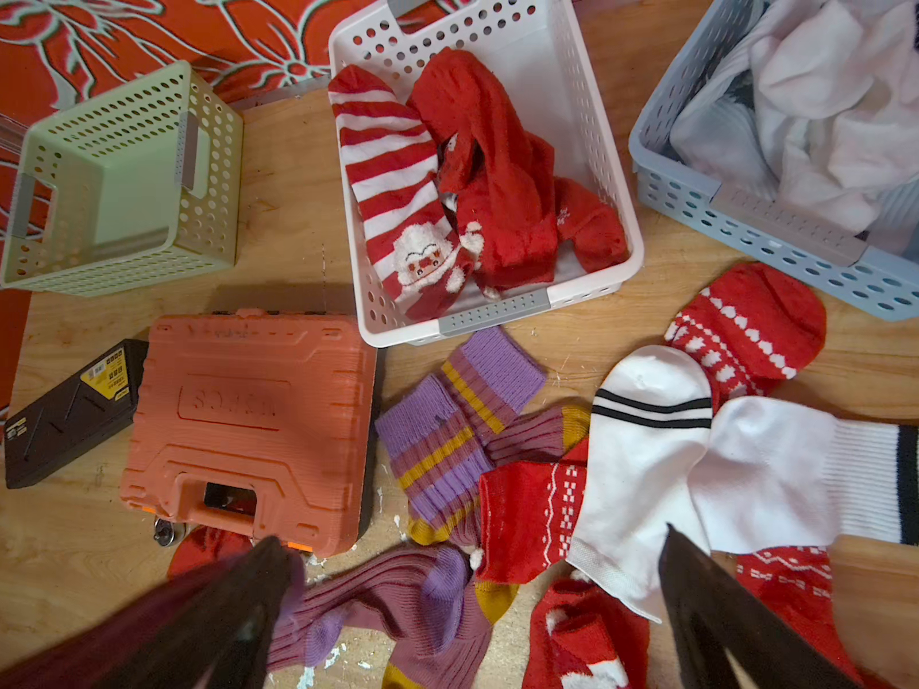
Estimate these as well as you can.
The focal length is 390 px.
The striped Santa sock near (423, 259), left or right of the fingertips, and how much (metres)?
left by 0.047 metres
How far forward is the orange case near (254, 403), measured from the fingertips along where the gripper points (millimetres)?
approximately 230 millimetres
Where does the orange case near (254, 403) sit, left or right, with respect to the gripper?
left
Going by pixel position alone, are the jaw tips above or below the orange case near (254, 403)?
below
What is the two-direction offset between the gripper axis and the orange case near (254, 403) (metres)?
left by 0.206 metres, down by 0.124 metres
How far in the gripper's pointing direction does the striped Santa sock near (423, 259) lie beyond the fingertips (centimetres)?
approximately 26.5 centimetres
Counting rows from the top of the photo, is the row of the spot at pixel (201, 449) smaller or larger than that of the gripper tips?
smaller
